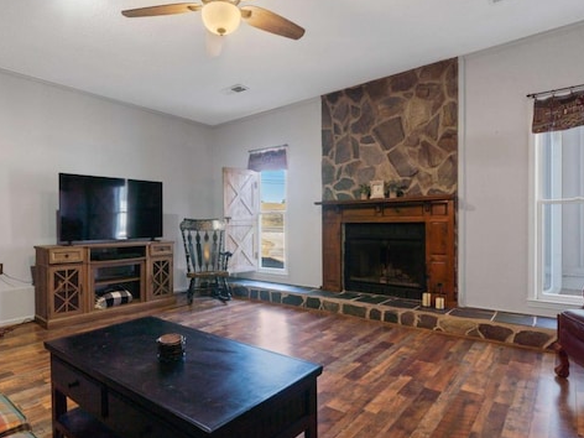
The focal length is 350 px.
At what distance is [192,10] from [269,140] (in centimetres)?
318

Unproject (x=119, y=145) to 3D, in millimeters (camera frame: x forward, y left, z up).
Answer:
(4705, 2360, 999)

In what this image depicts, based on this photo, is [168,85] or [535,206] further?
[168,85]

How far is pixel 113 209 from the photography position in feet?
13.8

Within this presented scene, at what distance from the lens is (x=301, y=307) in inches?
174

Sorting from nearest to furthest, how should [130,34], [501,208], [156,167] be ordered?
[130,34]
[501,208]
[156,167]

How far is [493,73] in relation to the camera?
369 cm

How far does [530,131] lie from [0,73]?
212 inches

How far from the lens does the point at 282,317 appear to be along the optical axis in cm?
403

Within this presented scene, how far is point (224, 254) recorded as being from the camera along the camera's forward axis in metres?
5.04

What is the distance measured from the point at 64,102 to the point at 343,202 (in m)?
3.61

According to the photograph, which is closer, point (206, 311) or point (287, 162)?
point (206, 311)

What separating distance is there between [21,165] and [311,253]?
3639mm

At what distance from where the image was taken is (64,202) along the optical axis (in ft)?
12.3

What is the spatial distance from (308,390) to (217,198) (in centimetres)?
488

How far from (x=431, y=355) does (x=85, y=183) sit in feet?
13.0

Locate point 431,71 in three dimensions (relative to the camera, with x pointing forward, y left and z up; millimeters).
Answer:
(3986, -1496, 1597)

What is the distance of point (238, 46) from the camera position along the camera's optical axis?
3.37m

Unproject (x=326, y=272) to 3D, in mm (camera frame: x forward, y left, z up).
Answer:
(4714, -441, -723)

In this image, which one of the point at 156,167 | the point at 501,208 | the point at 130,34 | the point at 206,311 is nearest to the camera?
the point at 130,34

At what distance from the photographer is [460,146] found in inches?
151

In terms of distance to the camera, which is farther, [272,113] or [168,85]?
[272,113]

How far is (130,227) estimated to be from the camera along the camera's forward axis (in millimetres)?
4391
